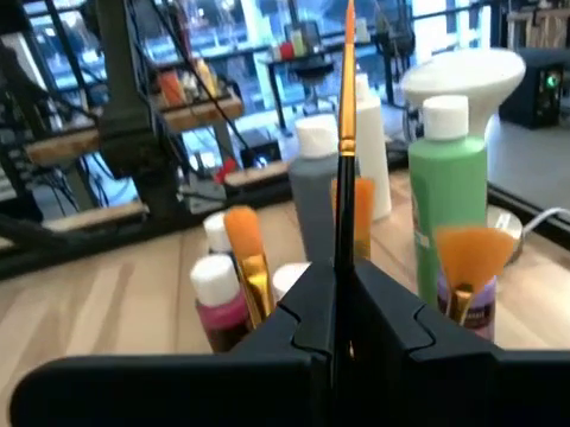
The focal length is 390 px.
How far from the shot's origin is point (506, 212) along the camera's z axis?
0.367m

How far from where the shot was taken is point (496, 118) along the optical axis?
126.00 inches

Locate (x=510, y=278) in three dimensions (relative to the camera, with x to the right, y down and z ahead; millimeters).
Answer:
(189, 54, 311)

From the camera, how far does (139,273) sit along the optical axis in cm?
45.3

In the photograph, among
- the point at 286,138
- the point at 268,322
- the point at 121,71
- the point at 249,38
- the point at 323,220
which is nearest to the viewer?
the point at 268,322

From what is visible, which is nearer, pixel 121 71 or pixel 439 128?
pixel 439 128

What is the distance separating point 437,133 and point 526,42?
12.423 ft

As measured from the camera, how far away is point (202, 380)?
0.034 m

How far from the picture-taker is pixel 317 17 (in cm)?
417.0

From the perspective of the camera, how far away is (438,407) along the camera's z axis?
1.95 inches

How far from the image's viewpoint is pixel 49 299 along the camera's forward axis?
1.454 ft

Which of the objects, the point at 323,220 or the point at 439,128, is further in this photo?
the point at 323,220

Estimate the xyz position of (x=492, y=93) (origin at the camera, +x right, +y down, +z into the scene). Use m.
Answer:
(0.148, -0.086, 0.265)

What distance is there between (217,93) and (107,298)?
4.456 feet

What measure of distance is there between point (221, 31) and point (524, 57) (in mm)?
2914

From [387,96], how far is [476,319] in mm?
4606

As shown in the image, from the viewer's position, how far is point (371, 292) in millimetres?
81

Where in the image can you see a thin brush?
(346, 142)
